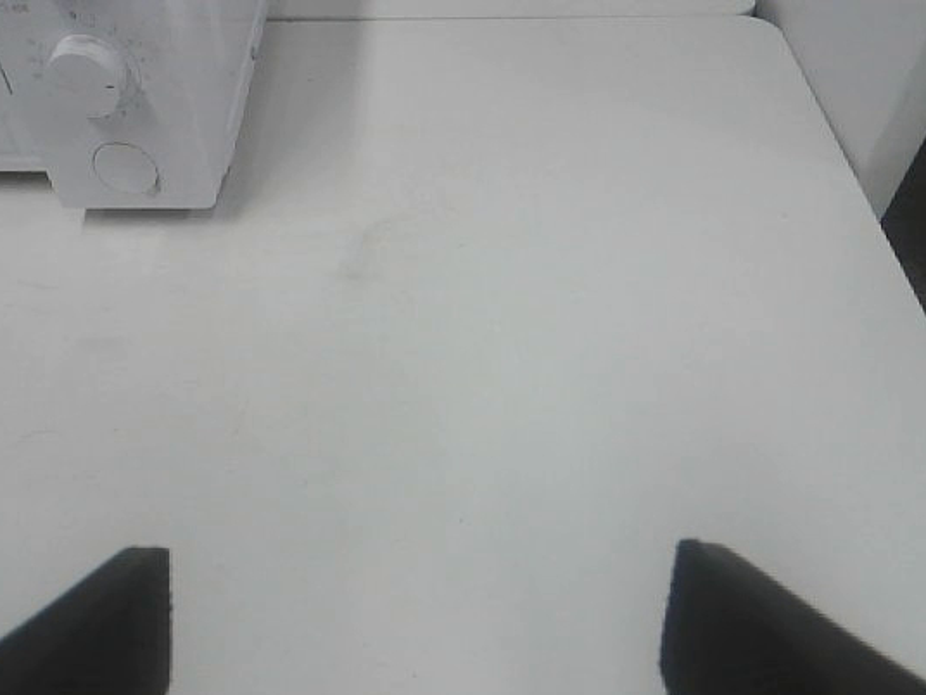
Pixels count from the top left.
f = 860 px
Input: Break down the path from the hand to the round button seen at (125, 165) into its three gripper-frame parts. Use millimeters. Use a full sentence.
Output: From the current fingertip position, the round button seen at (125, 165) is reached by moving 149 mm to the left, 14 mm up and 377 mm forward.
